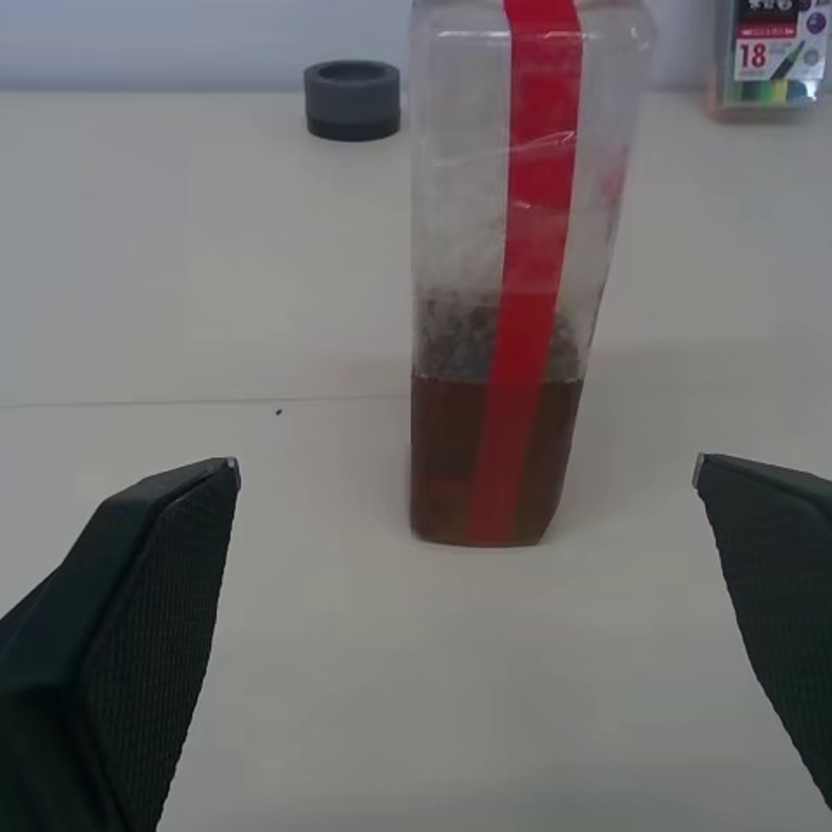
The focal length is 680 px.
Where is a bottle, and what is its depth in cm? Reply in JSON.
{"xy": [527, 87], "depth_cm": 12.2}
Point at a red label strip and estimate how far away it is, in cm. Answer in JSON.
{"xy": [546, 44], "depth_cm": 11.8}
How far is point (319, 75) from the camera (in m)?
0.441
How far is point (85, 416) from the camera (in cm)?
22.9
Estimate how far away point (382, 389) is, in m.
0.242
